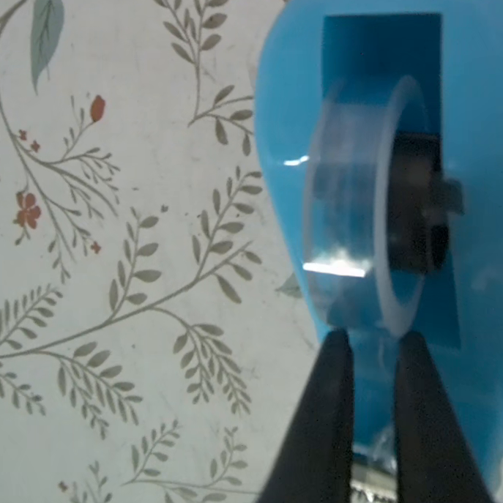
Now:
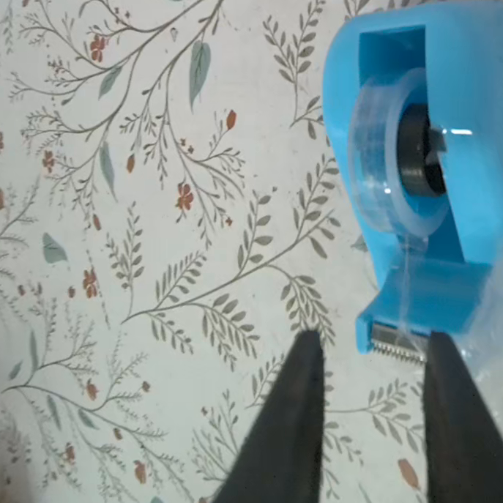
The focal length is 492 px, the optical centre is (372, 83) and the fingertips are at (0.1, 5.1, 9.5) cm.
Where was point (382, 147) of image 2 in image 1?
[366, 204]
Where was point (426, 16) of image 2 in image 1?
out of view
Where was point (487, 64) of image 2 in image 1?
out of view
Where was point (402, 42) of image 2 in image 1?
[381, 29]
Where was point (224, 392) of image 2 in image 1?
[91, 465]
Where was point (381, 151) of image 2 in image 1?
[364, 209]
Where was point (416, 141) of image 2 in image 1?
[421, 198]
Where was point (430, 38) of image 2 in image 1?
[448, 36]
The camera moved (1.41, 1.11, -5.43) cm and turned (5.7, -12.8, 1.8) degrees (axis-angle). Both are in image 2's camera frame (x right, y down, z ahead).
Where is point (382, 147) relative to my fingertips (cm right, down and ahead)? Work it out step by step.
Same point in image 1: (366, 204)
Lens distortion: small
Without the rotation = (366, 204) rotated by (-5.7, 12.8, -1.8) degrees = (484, 260)
Disparity in y = 260 - 147 = 113 px
Pixels from centre = 260 - 83 = 177 px
Depth = (focal length × move down - pixels from centre × move ahead) / disparity = (492 × 1.11 - 177 × (-5.43)) / 113 = (546.12 - (-961.11)) / 113 = 1507.23 / 113 = 13.3 cm
Right of the camera = (x - centre x) × depth / focal length = (382 - 372) × 13.3 / 492 = 0.3 cm
Down from the camera = (y - centre y) × depth / focal length = (147 - 83) × 13.3 / 492 = 1.7 cm
From the fingertips = (right, down, depth) - fingertips = (0.3, 1.7, 13.3) - (0.1, 5.1, 9.5) = (0.2, -3.4, 3.8) cm
If I closed now, would that point be between the fingertips? no
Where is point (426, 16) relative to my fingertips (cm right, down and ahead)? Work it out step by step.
Same point in image 1: out of view, so can't triangulate
Estimated depth ≈ 13.0 cm
Right of the camera ≈ 1.4 cm
Down from the camera ≈ -1.6 cm
From the fingertips = (right, down, depth) - fingertips = (1.4, -1.6, 13.0) - (0.1, 5.1, 9.5) = (1.3, -6.7, 3.5) cm
If I closed now, would that point be between the fingertips? no
